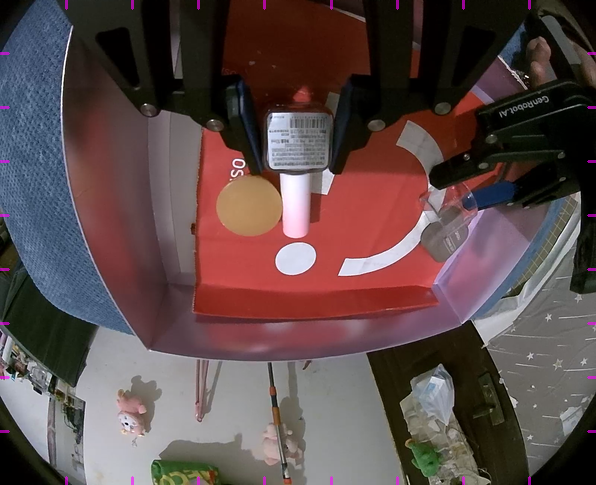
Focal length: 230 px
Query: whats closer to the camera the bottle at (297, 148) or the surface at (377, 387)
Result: the bottle at (297, 148)
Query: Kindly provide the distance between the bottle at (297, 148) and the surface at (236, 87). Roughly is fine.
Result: about 4 cm
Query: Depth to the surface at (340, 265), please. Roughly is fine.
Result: about 19 cm
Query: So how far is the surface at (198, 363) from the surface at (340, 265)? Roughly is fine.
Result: about 123 cm
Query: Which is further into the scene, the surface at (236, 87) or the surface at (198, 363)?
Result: the surface at (198, 363)
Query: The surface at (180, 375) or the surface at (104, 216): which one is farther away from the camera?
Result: the surface at (180, 375)
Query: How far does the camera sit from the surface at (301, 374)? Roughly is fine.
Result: about 115 cm
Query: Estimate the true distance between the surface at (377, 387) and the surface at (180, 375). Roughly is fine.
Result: about 119 cm
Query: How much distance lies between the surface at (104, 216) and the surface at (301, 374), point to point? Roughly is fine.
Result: about 140 cm
